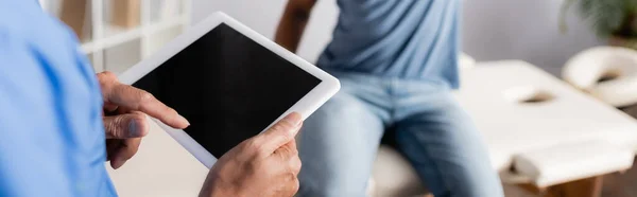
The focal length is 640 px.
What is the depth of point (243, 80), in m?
0.792
